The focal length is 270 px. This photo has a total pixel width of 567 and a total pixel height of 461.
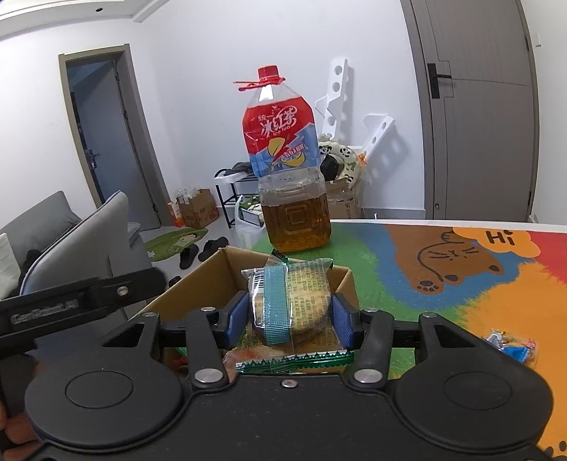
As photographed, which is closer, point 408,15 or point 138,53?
point 408,15

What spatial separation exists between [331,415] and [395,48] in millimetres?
1854

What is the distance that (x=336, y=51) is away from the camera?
1.473 m

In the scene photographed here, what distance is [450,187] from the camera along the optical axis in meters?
1.585

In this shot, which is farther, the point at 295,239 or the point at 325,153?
the point at 325,153

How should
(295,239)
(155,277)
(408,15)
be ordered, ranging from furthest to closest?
(408,15) > (295,239) > (155,277)

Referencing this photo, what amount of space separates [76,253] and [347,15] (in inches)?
73.71

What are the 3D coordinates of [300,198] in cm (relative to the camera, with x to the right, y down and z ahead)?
(2.5, -4.8, 40.3)

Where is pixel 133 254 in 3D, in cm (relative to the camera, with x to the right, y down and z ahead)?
(-84.8, 13.4, 135.9)

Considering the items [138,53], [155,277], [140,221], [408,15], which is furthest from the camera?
[140,221]

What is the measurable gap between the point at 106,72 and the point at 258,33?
1.693 metres

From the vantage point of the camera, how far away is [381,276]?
34.5cm

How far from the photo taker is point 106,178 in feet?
8.367

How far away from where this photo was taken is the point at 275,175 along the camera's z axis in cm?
38.8

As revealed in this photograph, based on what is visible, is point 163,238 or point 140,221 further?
point 140,221

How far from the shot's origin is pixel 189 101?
2150mm

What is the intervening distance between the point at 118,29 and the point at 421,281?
10.070 ft

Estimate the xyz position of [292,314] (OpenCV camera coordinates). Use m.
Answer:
(0.004, 0.039, 0.121)

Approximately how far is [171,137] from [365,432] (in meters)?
2.815

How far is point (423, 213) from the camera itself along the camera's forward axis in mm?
1763

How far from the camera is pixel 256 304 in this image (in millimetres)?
128

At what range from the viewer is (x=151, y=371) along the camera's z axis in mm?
54

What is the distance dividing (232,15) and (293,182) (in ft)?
6.663
